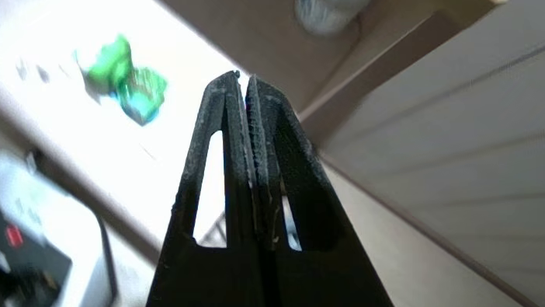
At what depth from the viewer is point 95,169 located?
533 mm

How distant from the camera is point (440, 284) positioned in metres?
1.355

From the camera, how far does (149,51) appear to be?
57.9cm

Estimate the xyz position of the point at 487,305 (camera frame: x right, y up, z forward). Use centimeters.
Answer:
(52.4, -37.1, 135.9)

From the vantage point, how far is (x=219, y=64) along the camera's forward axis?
0.589m

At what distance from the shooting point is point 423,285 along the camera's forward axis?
1.349 m

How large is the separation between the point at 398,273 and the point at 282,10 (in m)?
0.918

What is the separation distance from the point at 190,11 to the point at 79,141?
0.685ft

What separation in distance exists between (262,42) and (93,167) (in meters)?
0.248

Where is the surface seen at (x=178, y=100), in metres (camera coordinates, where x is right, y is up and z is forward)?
(-0.110, 0.061, 0.569)

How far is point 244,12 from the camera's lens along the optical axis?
24.11 inches

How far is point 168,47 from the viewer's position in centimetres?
58.4

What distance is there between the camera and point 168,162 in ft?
1.787

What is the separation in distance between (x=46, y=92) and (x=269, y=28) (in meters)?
0.276

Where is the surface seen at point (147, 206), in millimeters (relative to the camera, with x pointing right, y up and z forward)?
(-135, -56, 531)

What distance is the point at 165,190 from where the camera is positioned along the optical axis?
53.6cm
